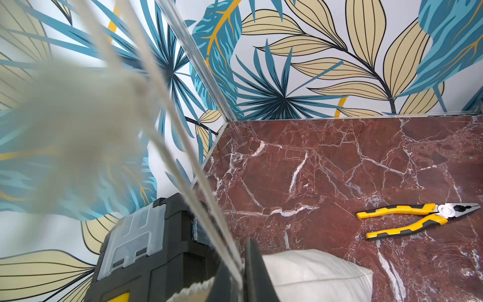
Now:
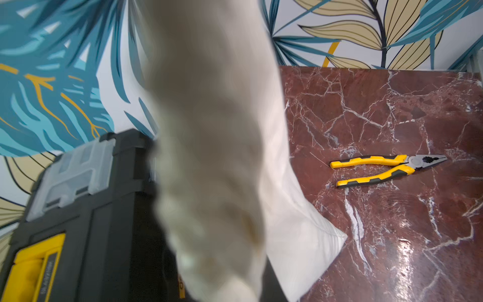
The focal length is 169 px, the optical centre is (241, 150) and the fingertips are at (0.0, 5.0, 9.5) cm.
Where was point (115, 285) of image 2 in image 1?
out of view
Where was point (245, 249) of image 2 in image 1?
out of view
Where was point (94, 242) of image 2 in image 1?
[153, 301]
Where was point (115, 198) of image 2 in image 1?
[169, 259]
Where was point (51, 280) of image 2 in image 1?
out of view
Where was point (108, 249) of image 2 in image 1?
out of view
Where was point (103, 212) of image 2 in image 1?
[159, 273]
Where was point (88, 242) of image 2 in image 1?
[149, 301]
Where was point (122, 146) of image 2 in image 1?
[171, 210]
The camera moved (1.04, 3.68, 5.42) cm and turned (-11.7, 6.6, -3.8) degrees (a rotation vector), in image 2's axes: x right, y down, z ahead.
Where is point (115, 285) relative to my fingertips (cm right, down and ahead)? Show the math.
Match in image 1: out of view, so can't triangulate
Estimated depth ~ 17.2 cm
Right of the camera ~ -12.8 cm
Down from the camera ~ 12.9 cm
From the fingertips = (right, down, depth) - fingertips = (-12.8, 12.9, 17.2) - (0.0, 5.0, 9.5) = (-12.8, 7.9, 7.7) cm
Between the fingers? no
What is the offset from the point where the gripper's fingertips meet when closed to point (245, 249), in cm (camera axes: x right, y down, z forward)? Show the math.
Match in image 1: out of view, so can't triangulate
Estimated depth ~ 8.8 cm
Right of the camera ~ 0.2 cm
Down from the camera ~ 4.8 cm
From the fingertips = (right, down, depth) - fingertips = (0.2, 4.8, 8.8) - (0.0, 5.0, 9.5) = (0.2, -0.2, -0.7) cm
Between the fingers? yes
